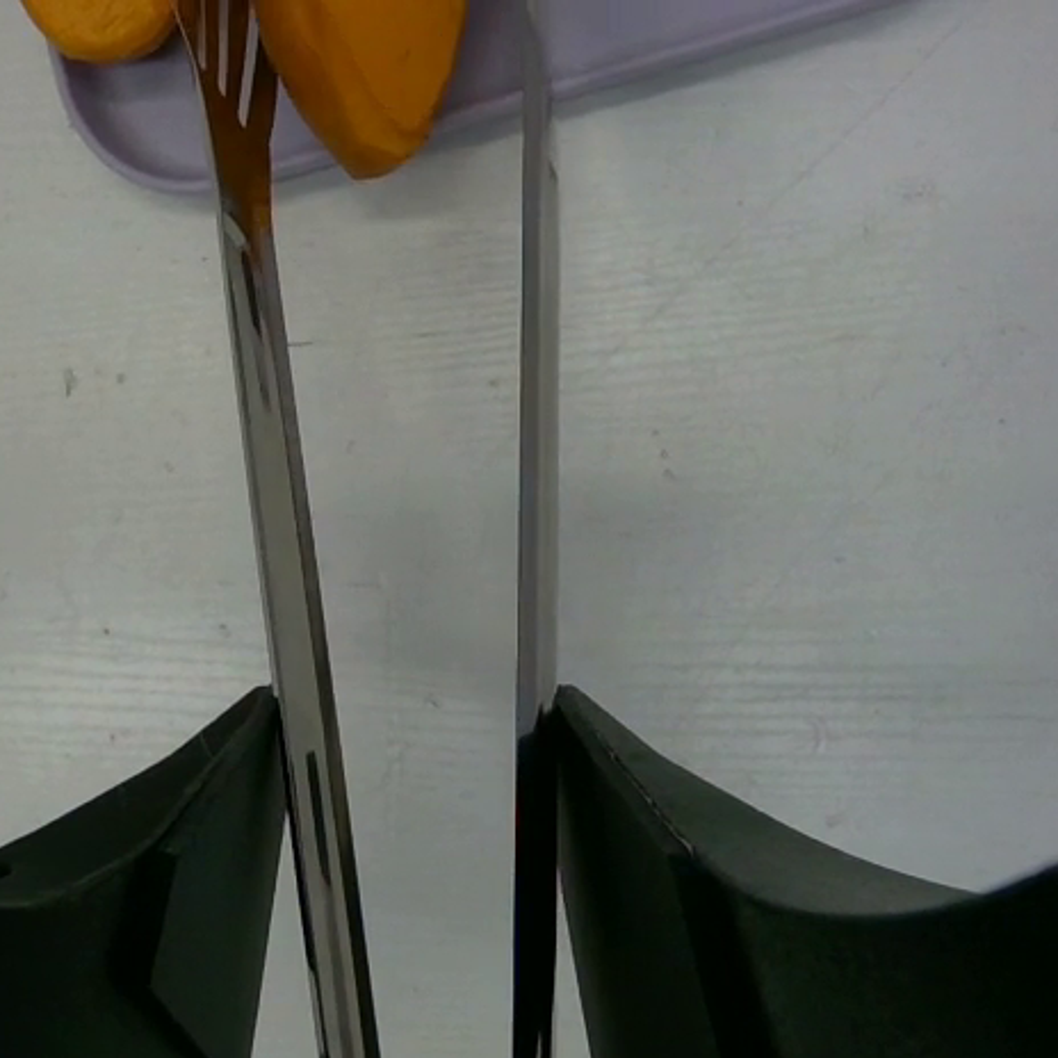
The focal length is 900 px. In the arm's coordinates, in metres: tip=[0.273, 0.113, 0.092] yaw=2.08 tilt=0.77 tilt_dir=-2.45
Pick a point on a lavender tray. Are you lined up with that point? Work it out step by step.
Lavender tray: at (135, 112)
Where the gripper would land if it went straight down: (475, 594)
Gap right in the image ≈ -0.087 m
Gap up in the image ≈ 0.122 m
Image right, in the arm's axes = (cos(yaw), sin(yaw)) = (cos(2.08), sin(2.08)) = (-0.487, 0.873)
Image up, in the arm's axes = (-sin(yaw), cos(yaw)) = (-0.873, -0.487)
Move = gap right × image right + gap up × image up = -0.087 × (-0.487, 0.873) + 0.122 × (-0.873, -0.487) = (-0.064, -0.135) m
New position = tip + move = (0.273, 0.113) + (-0.064, -0.135) = (0.209, -0.022) m
Length of the move = √((-0.064)² + (-0.135)²) = 0.149 m
Lined up (within 0.02 m)? 0.149 ≥ 0.02, so no
